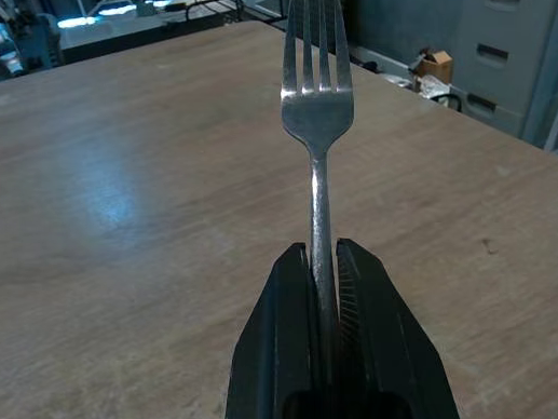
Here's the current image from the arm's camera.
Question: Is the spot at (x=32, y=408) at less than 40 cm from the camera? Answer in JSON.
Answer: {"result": true}

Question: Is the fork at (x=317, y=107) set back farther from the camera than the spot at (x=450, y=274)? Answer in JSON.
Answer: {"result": false}

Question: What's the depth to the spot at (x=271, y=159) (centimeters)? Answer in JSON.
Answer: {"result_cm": 29.2}

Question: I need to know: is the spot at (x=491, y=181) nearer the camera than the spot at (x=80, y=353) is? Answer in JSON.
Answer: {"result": false}

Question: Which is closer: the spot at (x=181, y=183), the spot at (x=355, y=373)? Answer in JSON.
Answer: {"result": "spot at (x=355, y=373)"}

